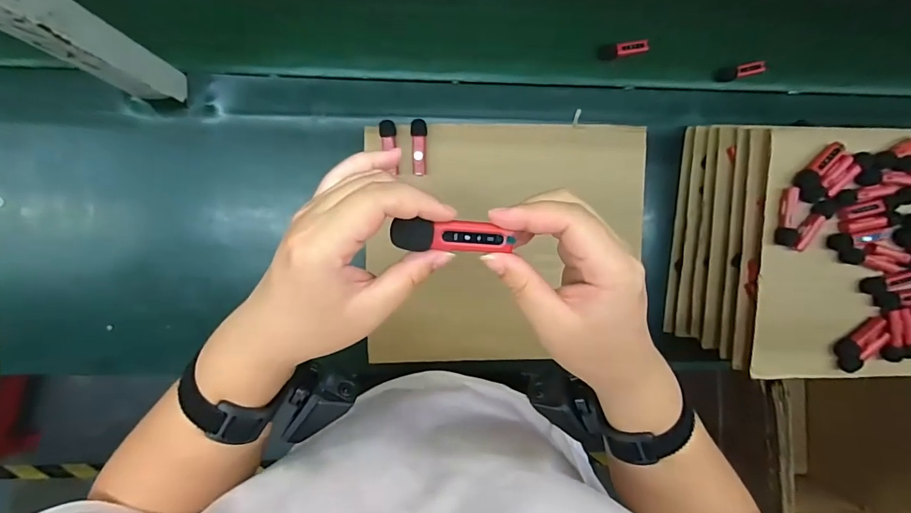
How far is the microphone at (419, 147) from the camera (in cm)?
53.7
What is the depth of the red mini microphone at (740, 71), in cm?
63.4
